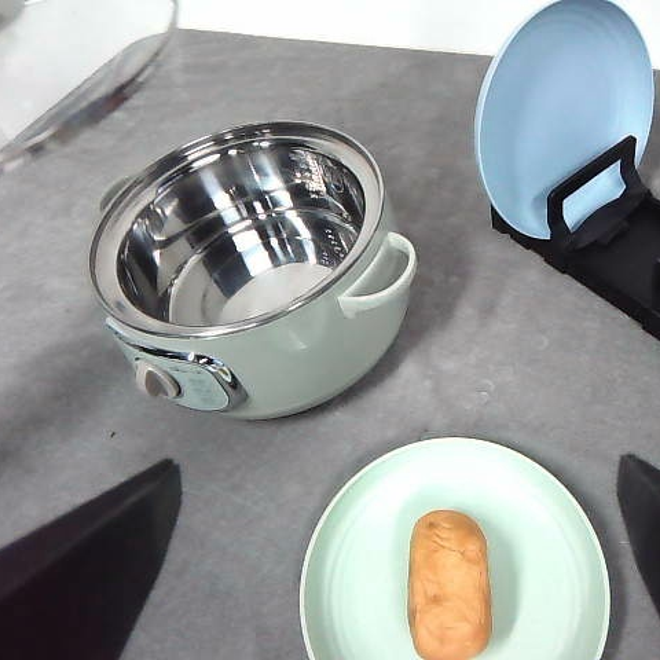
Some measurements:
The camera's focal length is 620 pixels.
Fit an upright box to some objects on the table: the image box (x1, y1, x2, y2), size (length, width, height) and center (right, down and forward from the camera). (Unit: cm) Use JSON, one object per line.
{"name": "light green electric pot", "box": [89, 122, 417, 418], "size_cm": [22.8, 22.5, 13.7], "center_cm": [-5.3, -4.2, 54.2]}

